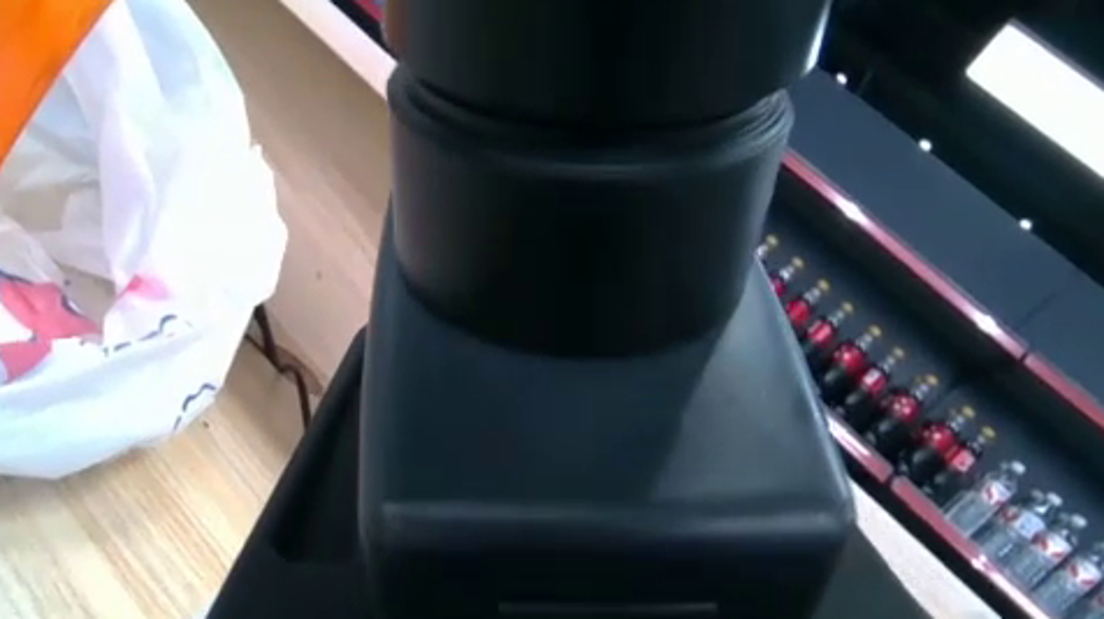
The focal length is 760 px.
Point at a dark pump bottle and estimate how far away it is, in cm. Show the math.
Pixel: (889, 434)
Endpoints: (881, 451), (917, 383)
Span in the image = √((917 − 881)² + (451 − 383)²) = 77 px
Real span ≈ 17.7 cm
Distance = focal length × real span ÷ span in the image = 760 × 17.7 ÷ 77 = 174.7 cm
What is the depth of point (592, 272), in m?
0.061
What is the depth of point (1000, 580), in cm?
158.6
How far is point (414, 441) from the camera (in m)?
0.058
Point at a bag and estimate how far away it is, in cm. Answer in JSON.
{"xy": [19, 355], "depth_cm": 19.6}
